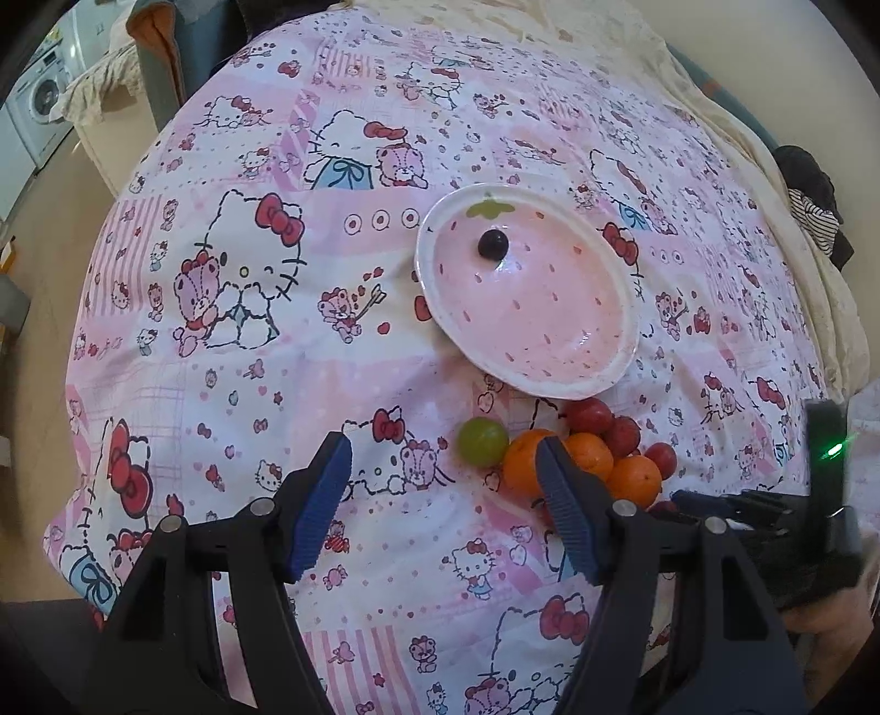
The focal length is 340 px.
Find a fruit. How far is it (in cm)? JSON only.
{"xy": [481, 443], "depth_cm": 19.8}
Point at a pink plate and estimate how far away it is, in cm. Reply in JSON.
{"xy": [545, 319], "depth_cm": 26.6}
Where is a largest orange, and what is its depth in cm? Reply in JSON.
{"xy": [517, 467], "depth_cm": 18.2}
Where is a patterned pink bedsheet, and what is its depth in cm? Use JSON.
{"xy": [254, 314], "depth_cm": 20.3}
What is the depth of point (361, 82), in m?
0.30
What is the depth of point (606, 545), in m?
0.06
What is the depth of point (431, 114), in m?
0.32
